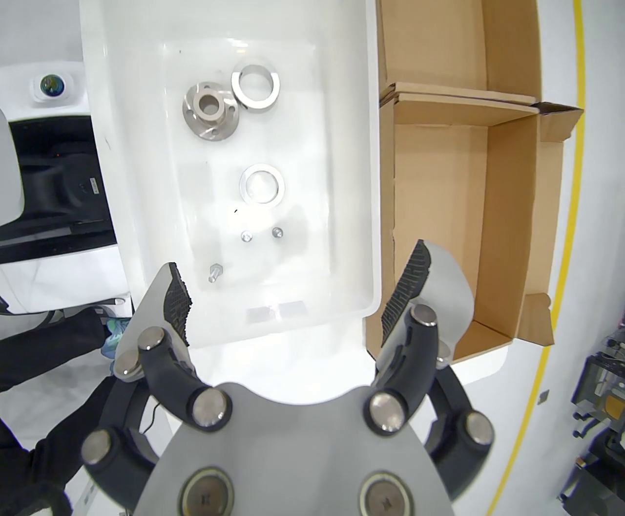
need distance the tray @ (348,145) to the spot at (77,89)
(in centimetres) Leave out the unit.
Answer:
61.0
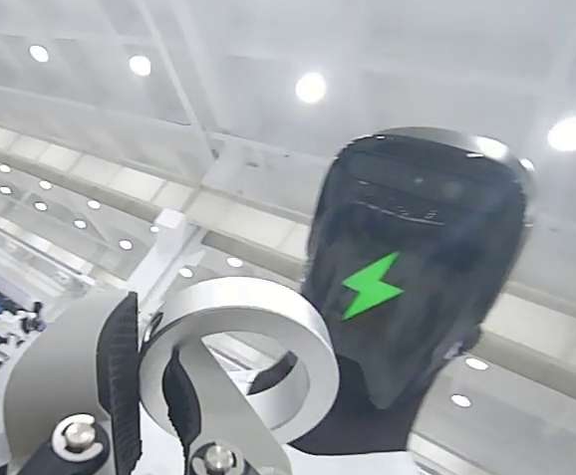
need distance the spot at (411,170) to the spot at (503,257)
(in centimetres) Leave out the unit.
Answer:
8.8
